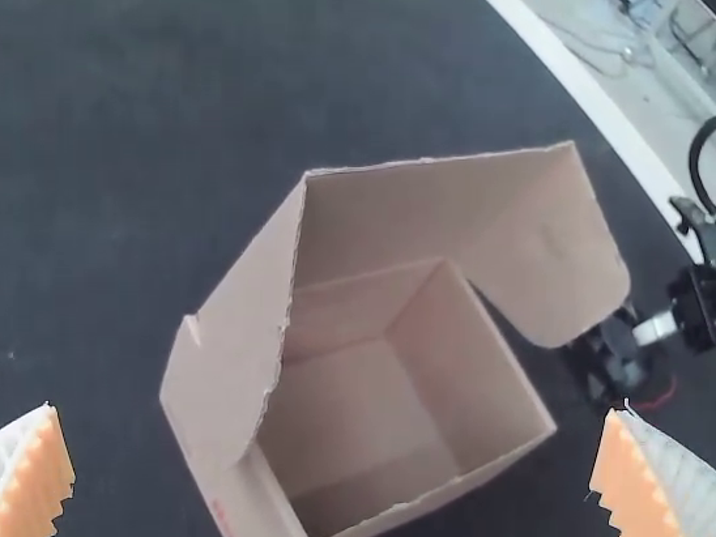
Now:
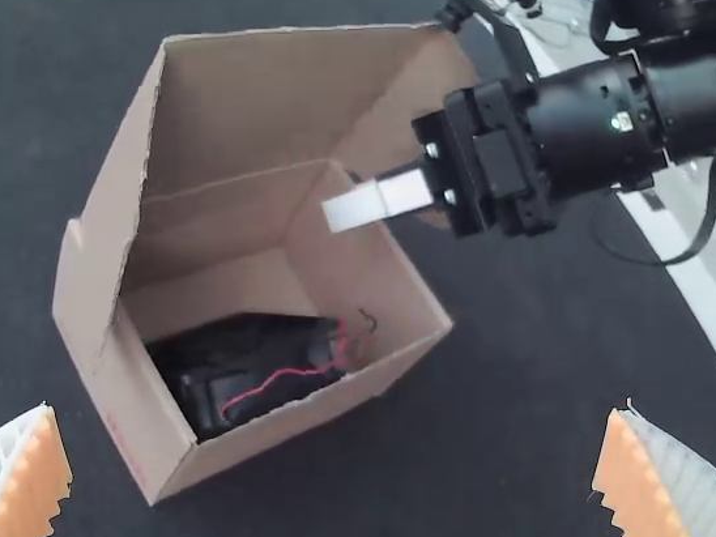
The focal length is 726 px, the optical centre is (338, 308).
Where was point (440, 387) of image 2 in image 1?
[534, 474]
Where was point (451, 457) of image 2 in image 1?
out of view
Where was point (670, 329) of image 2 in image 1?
out of view
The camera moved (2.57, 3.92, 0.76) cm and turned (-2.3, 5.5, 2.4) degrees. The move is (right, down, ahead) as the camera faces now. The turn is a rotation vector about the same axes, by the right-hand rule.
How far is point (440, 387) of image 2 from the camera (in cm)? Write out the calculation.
Match in image 1: (534, 474)
Lens distortion: too large to triangulate
Depth ~ 49.8 cm
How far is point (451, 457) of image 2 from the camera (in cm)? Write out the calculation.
Match in image 1: out of view, so can't triangulate
Depth ~ 46.8 cm
